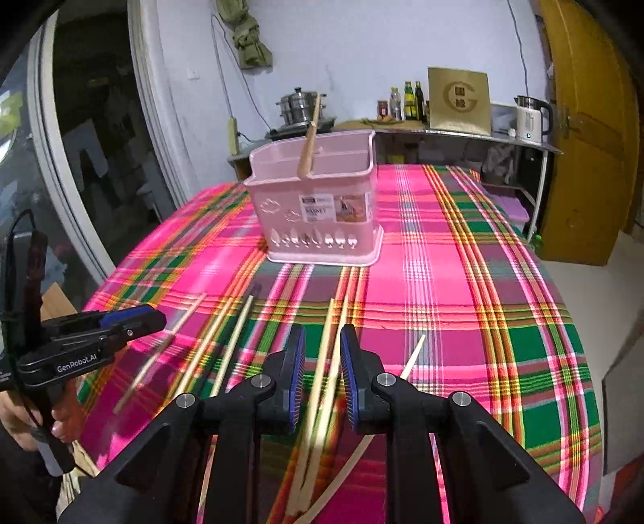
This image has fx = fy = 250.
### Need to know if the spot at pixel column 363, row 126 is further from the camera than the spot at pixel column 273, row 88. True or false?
False

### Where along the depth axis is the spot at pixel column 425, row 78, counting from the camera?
104.9 cm

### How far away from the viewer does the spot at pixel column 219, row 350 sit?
22.4 cm

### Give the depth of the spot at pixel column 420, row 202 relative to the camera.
39.0 cm

